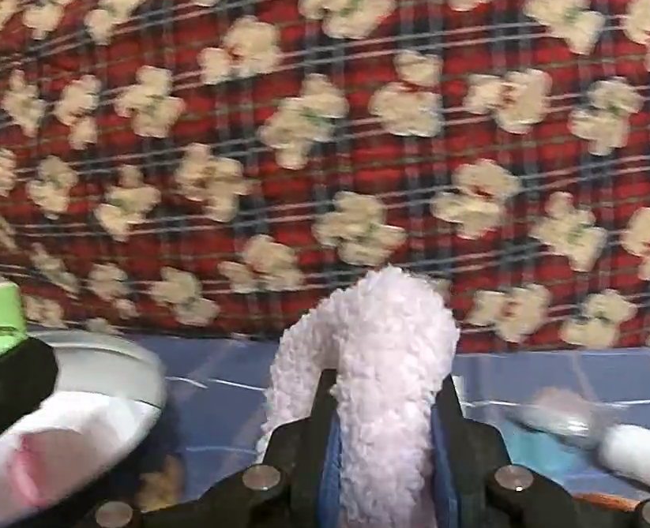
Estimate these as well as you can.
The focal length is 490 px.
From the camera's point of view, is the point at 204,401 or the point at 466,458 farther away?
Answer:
the point at 204,401
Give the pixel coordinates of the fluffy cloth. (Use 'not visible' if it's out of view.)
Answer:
374,410
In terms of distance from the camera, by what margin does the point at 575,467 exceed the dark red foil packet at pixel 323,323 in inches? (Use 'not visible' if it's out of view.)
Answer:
not visible
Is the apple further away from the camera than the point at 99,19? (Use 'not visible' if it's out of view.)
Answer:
not visible
